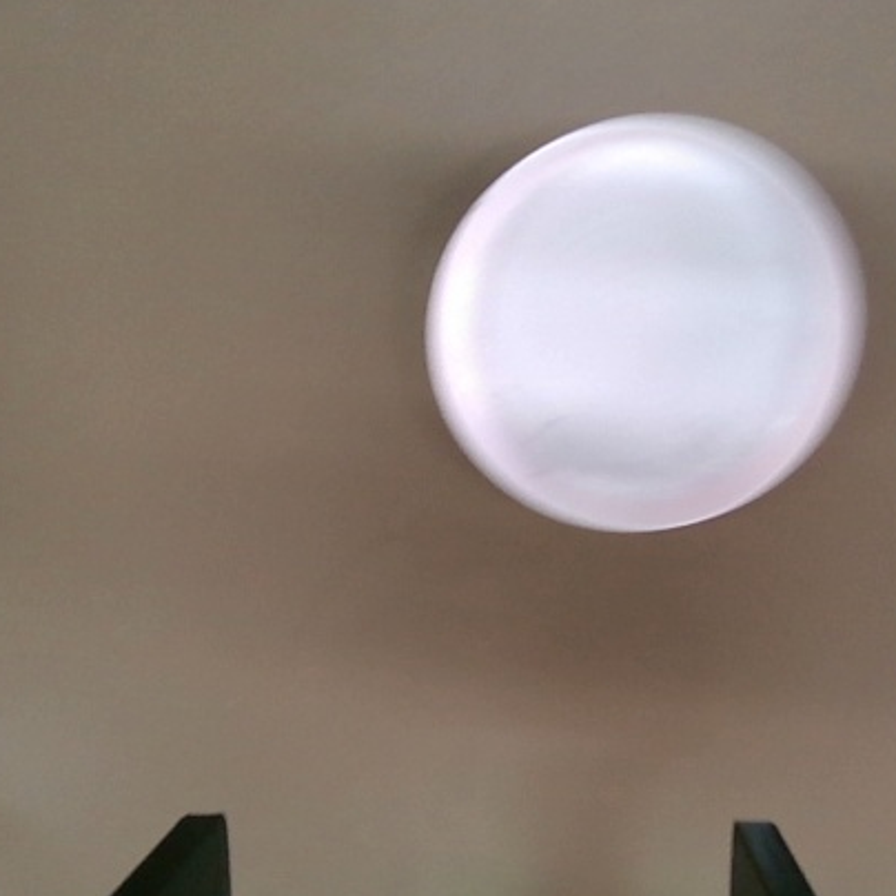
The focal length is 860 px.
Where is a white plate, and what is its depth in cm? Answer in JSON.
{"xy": [644, 324], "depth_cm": 39.6}
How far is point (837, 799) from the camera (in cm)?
51.9
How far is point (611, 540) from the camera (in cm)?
45.0
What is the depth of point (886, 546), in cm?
43.9
